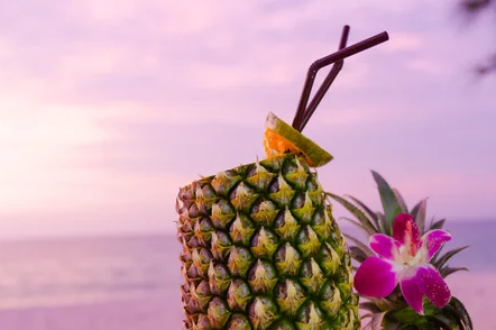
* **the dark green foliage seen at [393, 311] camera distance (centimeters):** 81.4
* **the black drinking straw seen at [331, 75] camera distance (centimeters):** 78.1
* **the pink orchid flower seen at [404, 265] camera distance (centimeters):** 79.4
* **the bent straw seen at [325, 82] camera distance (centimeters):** 77.9
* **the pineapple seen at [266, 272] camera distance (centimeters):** 72.0
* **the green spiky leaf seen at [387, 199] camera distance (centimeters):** 82.8
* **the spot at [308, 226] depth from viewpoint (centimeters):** 73.1
